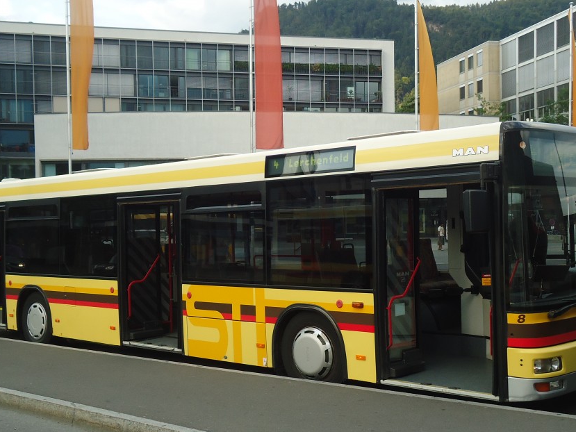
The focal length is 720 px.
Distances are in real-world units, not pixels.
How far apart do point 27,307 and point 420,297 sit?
7.68 m

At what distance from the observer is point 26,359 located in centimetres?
1059

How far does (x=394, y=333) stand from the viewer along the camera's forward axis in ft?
26.0

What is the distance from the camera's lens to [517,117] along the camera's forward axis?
71186mm

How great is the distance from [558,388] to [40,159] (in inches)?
1635

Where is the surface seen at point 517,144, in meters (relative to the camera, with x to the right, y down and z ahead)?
(2.20, -0.69, 6.90)

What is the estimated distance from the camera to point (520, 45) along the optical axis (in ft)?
256

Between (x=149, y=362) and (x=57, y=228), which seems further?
(x=57, y=228)

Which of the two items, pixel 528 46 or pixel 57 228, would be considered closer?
pixel 57 228

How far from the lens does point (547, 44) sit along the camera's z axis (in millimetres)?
72272

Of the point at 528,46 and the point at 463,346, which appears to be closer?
the point at 463,346

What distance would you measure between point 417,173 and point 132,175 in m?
5.01

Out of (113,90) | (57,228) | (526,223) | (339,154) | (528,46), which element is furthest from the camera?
(528,46)

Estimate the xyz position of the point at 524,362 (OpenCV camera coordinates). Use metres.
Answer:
(2.21, 1.37, 6.65)

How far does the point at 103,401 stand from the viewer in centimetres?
777

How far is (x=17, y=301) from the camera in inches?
510

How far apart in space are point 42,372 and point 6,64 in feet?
190

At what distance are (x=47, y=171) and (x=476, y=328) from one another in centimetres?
4007

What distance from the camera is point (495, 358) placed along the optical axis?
684 cm

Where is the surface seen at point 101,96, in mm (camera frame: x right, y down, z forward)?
(-15630, -10053, 60779)

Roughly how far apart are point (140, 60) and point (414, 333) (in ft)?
185

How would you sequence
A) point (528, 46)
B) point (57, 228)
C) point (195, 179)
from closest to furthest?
point (195, 179)
point (57, 228)
point (528, 46)

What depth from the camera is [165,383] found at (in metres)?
8.62
